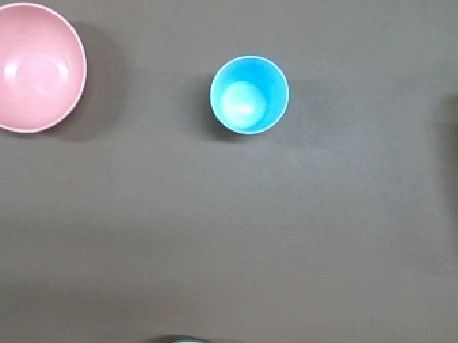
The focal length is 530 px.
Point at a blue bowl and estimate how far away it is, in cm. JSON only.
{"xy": [250, 86], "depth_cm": 57.3}
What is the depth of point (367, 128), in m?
0.587
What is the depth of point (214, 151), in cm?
59.8
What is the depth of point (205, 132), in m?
0.597
